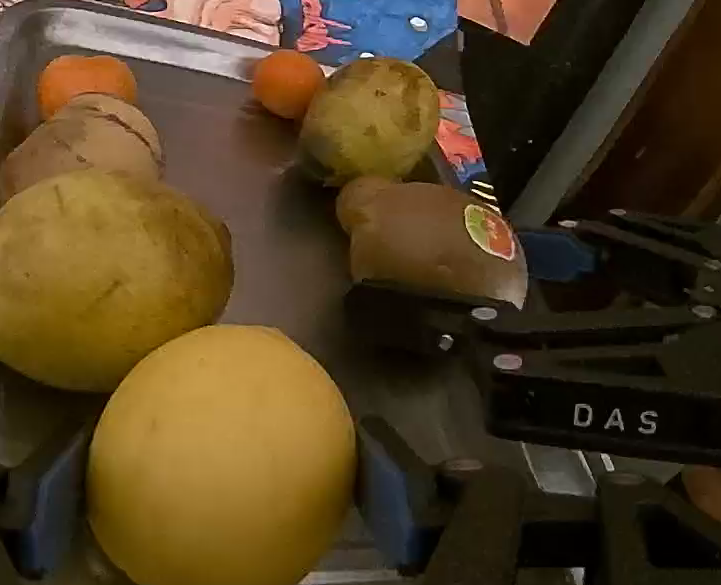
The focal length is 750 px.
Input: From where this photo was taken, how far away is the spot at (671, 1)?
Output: 95.3 cm
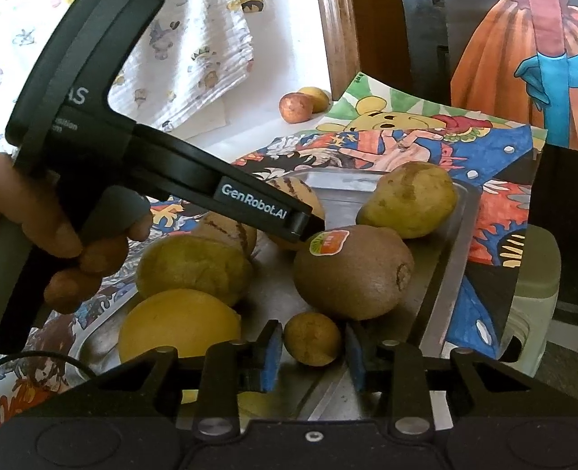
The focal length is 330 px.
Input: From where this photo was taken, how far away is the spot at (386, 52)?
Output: 63.9 cm
